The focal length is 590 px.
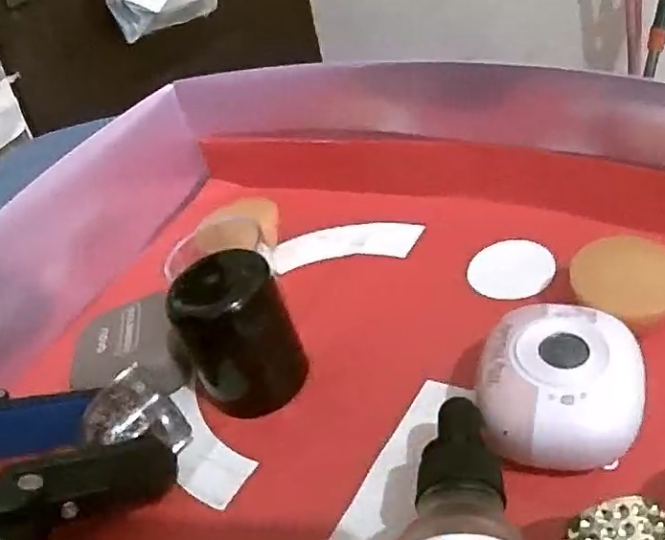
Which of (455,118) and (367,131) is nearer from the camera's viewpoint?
(455,118)

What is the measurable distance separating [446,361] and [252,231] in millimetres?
101

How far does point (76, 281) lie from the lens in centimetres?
26.2

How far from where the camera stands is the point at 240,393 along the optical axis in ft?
0.59

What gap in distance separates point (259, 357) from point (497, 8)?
1.25 m

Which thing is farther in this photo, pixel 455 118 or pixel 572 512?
pixel 455 118

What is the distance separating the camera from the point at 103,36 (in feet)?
3.06

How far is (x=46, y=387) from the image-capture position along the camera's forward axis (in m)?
0.23

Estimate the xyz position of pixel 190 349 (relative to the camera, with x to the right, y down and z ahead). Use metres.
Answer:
(-0.044, 0.023, 0.176)

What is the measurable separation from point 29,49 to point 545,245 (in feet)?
2.97

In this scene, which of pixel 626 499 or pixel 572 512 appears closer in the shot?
pixel 626 499

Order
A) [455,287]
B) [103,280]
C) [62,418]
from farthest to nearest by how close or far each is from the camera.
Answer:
[103,280], [455,287], [62,418]

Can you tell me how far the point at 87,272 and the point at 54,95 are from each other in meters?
0.76

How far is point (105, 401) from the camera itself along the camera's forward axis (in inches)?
6.76

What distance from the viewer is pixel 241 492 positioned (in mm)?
164

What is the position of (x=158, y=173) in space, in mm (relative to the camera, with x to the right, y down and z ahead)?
(-91, -53, 296)

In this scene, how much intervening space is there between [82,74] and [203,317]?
3.027 feet

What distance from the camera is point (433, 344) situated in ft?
0.63

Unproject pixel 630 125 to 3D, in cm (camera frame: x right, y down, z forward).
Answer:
(10.1, -5.7, 18.8)

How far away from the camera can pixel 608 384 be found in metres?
0.13

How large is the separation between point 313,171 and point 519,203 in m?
0.10

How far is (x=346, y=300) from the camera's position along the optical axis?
21.9 centimetres

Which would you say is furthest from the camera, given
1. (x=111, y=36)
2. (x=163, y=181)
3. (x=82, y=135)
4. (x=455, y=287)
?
(x=111, y=36)
